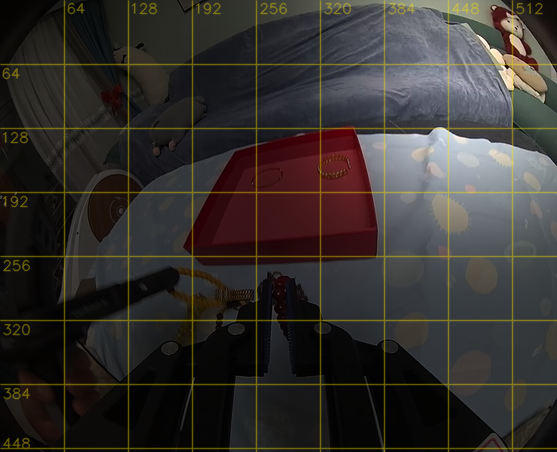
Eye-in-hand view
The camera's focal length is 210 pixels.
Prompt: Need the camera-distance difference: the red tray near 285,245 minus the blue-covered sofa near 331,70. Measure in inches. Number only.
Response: -26

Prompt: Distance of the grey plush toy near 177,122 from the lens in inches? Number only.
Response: 41

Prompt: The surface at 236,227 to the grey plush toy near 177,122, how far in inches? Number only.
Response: 43

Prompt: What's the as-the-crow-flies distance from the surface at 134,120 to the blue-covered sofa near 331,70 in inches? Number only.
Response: 52

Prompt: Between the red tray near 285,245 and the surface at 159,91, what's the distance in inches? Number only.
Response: 75

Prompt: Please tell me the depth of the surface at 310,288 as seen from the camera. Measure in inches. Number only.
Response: 9

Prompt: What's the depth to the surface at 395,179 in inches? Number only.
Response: 11

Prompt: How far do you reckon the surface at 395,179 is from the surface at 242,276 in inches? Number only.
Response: 10

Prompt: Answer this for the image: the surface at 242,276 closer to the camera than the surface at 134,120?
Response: Yes.

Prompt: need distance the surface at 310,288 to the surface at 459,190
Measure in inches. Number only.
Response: 10

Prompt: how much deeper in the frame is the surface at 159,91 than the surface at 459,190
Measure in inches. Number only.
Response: 42

